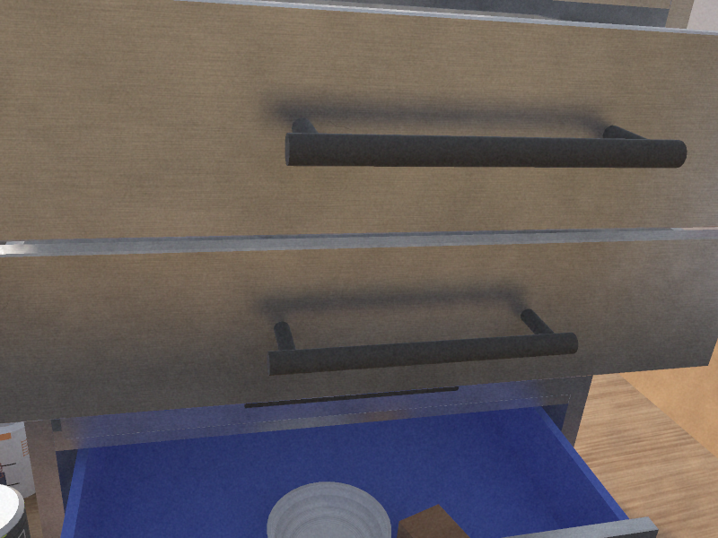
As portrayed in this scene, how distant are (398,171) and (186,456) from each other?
43.8cm

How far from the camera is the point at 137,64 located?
228mm

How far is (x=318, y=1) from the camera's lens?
0.532m

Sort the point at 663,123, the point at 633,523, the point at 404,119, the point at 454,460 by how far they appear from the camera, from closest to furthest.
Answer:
the point at 404,119
the point at 663,123
the point at 633,523
the point at 454,460

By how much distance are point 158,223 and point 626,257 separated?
0.245 meters

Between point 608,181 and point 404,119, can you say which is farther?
point 608,181

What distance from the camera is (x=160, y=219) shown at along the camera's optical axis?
0.830 ft

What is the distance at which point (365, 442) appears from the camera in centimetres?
64.7

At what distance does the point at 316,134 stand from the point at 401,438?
487 millimetres

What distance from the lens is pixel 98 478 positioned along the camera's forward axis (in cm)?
55.3

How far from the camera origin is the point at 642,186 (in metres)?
0.299

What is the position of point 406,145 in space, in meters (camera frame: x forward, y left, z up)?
(0.227, -0.016, 0.042)

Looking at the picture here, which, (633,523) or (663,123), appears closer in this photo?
(663,123)

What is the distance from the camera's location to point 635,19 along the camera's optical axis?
18.83 inches

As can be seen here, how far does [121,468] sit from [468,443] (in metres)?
0.325

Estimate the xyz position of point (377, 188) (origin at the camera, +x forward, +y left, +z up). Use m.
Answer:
(0.269, -0.007, 0.032)

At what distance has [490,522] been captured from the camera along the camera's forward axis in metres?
0.566

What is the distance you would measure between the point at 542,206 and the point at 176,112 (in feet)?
0.517

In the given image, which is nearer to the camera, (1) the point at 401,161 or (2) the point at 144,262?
(1) the point at 401,161

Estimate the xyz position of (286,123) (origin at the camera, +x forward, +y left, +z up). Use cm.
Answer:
(24.9, 2.7, 5.5)

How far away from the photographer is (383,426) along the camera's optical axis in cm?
67.2

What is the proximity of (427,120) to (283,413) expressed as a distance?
0.990 feet

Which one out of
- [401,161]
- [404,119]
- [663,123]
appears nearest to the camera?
[401,161]
